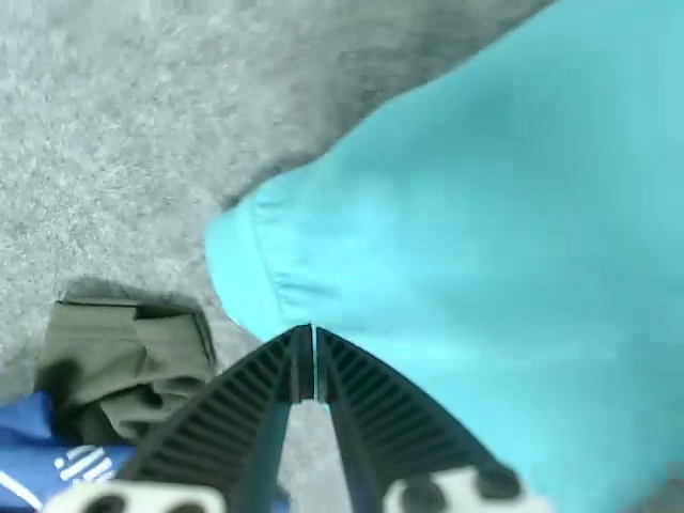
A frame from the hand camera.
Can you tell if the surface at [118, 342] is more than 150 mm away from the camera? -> yep
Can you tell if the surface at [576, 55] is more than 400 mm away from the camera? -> nope
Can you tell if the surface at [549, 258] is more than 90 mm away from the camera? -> yep
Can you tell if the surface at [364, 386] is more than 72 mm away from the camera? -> yep
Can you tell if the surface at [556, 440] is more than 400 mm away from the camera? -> nope
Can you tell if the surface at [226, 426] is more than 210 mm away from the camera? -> nope
